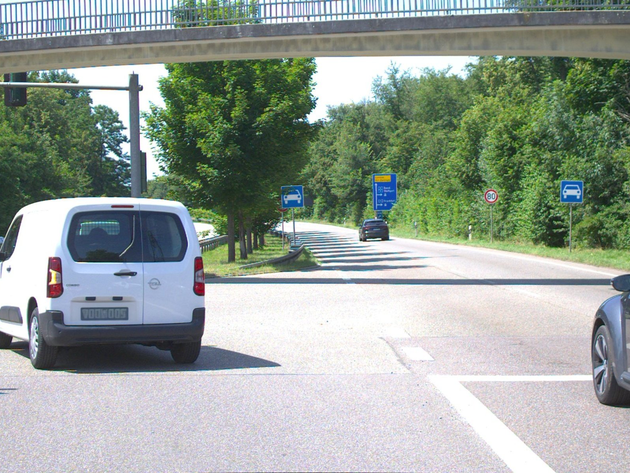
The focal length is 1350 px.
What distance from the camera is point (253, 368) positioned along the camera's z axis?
1438 cm

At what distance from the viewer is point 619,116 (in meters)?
52.8

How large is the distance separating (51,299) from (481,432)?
215 inches

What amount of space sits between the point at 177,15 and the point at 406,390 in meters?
25.4

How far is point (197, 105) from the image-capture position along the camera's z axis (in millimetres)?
44322

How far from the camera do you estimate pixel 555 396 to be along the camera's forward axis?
12.1 metres

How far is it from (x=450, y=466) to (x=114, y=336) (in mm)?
5637

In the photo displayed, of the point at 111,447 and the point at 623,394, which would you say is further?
the point at 623,394

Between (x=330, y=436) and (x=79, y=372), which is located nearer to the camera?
(x=330, y=436)

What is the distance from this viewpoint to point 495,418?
10690 millimetres

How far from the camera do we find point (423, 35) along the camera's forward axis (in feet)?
107

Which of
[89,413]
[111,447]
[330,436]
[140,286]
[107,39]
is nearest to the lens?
[111,447]

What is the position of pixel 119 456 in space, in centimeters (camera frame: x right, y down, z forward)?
(-129, 144, 889)

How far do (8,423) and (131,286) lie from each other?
134 inches

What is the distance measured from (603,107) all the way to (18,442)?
47256 millimetres

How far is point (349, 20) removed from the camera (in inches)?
1389

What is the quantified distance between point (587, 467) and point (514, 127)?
59263 millimetres

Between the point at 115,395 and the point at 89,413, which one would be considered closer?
the point at 89,413

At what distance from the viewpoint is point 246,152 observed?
141 feet

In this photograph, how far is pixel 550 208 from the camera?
6145 centimetres

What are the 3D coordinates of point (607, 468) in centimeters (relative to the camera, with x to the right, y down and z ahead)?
(184, 145, 852)

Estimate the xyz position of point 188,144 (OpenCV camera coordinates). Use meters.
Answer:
(-4.12, -2.99, 43.86)

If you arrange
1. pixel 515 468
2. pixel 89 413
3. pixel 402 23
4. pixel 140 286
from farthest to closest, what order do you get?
pixel 402 23 > pixel 140 286 > pixel 89 413 > pixel 515 468
